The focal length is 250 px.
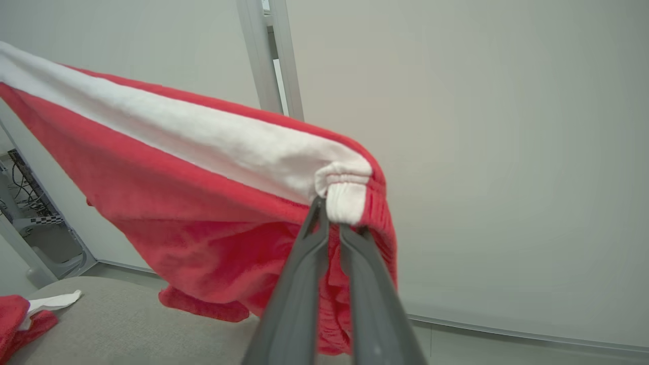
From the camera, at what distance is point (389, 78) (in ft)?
1.281

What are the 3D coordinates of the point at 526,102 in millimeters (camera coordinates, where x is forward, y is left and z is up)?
(357, -295, 116)

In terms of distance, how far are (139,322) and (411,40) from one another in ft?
1.965

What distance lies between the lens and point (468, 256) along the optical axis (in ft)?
1.629

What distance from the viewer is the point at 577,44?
312 millimetres

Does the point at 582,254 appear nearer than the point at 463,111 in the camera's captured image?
No

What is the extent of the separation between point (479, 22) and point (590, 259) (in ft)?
1.523

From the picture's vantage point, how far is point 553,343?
49.9 centimetres

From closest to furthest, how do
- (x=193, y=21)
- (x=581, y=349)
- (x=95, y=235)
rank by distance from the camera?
(x=193, y=21), (x=581, y=349), (x=95, y=235)

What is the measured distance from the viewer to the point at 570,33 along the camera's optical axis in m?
0.309

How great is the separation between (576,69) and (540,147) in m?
0.114

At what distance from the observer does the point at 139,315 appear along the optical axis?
0.398 meters

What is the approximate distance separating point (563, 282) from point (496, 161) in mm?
301

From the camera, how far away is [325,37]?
389mm

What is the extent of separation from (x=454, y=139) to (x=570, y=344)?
0.513m

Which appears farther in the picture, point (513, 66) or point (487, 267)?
point (487, 267)

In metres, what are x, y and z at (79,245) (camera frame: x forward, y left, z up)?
(0.855, 0.864, -0.225)

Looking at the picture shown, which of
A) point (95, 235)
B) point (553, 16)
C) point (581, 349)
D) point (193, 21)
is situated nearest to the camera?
point (553, 16)

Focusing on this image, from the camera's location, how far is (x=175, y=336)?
360mm

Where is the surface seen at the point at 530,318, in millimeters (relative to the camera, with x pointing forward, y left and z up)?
(525, -448, -295)

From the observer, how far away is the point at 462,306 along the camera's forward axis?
1.832 ft

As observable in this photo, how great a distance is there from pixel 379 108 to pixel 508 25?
0.656 feet

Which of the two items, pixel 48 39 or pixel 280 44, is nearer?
pixel 280 44
